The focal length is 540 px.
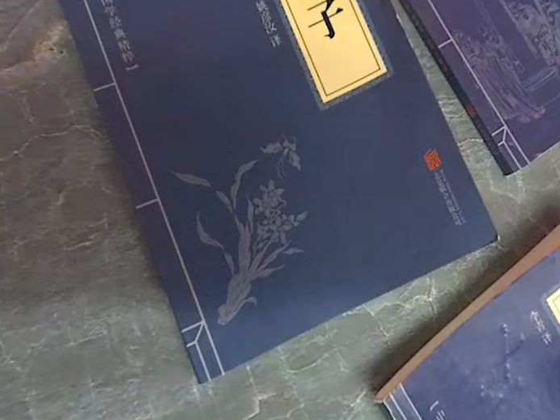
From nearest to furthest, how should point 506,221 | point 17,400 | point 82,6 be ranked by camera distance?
point 17,400, point 82,6, point 506,221

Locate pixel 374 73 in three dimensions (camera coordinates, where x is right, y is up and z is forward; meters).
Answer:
(0.042, 0.056, 0.231)

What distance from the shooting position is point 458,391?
8.97 inches

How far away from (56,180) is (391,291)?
14.9 centimetres

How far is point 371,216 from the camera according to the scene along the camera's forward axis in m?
0.230

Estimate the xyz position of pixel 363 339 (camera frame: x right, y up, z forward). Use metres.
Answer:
(0.038, -0.053, 0.239)

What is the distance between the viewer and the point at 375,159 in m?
0.229

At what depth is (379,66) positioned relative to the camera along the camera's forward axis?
0.231 m

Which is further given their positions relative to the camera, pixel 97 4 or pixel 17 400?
pixel 97 4

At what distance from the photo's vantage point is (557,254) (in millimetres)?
244

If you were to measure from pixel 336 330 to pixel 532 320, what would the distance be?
90 millimetres

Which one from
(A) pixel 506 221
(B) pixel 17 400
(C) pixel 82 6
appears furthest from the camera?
(A) pixel 506 221

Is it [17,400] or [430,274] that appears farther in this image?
[430,274]

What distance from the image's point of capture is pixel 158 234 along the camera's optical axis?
226 millimetres

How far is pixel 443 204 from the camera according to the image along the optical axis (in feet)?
0.753

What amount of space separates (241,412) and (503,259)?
0.138 meters

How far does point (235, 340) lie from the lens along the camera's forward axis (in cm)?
22.0

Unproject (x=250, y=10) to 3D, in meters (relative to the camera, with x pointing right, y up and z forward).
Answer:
(-0.011, 0.083, 0.241)

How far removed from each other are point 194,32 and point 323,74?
0.190 ft

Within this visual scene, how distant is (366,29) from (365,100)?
1.17 inches

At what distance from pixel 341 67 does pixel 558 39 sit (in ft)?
0.429

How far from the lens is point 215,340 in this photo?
0.219 meters
